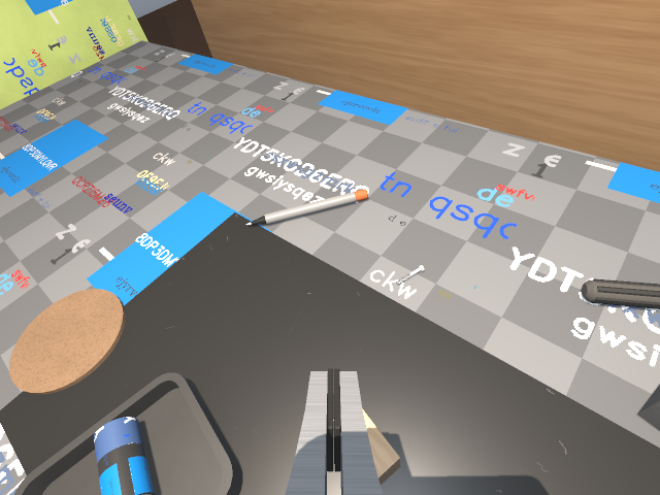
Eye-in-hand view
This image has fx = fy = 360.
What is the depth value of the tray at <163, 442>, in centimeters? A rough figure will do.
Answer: Roughly 24 cm.
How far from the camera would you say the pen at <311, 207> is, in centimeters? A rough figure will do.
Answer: Roughly 36 cm.
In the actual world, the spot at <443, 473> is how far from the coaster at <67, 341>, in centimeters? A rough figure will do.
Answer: Roughly 31 cm.
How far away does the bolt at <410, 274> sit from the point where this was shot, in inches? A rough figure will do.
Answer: Roughly 12 in.
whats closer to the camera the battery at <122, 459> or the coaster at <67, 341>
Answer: The battery.
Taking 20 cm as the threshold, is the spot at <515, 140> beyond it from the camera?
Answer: Yes.
